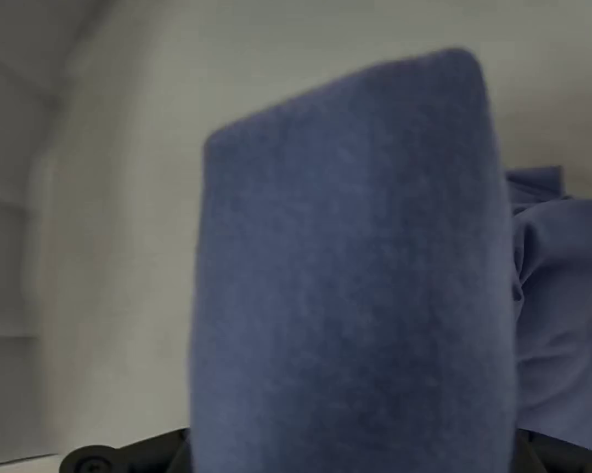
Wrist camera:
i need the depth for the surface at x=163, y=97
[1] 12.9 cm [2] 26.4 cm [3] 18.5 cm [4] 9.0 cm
[2]
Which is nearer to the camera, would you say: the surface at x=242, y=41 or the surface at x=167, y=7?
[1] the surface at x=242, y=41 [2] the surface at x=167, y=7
[1]
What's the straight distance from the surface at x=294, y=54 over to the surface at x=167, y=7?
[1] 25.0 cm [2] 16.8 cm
[1]
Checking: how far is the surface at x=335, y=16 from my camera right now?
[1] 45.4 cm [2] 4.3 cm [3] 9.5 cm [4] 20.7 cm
[4]
